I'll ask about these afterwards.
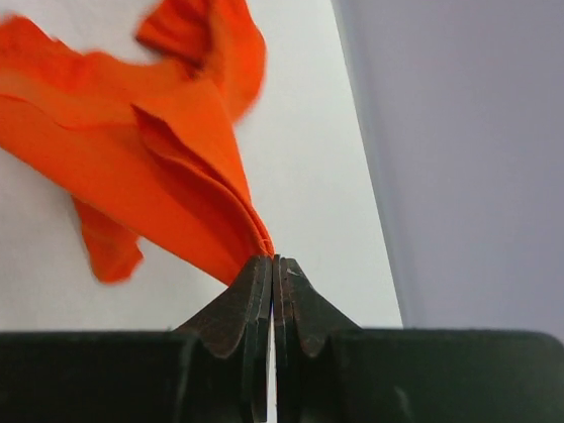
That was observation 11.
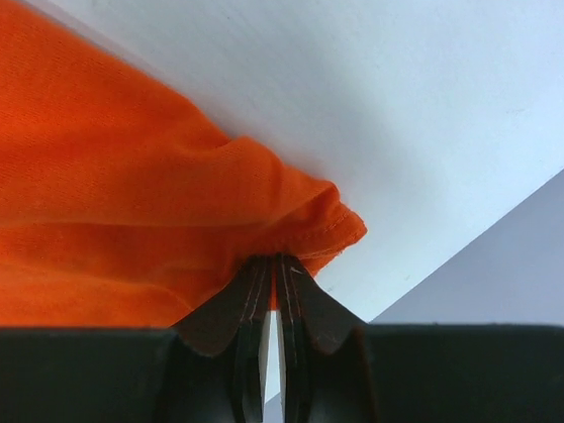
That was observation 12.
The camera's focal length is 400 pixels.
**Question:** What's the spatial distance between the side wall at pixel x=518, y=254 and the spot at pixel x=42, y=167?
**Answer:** 268 mm

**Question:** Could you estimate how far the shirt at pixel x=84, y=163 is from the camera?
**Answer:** 91 mm

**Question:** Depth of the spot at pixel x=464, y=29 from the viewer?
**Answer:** 116 mm

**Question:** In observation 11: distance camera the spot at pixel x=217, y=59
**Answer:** 427 mm

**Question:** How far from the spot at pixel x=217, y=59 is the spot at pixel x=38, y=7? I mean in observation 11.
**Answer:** 180 mm

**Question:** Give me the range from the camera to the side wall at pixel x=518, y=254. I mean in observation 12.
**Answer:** 256 mm

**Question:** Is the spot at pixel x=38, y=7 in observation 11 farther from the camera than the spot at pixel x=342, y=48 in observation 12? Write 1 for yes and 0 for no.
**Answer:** 1

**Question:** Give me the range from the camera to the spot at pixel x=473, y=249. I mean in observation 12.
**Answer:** 251 mm

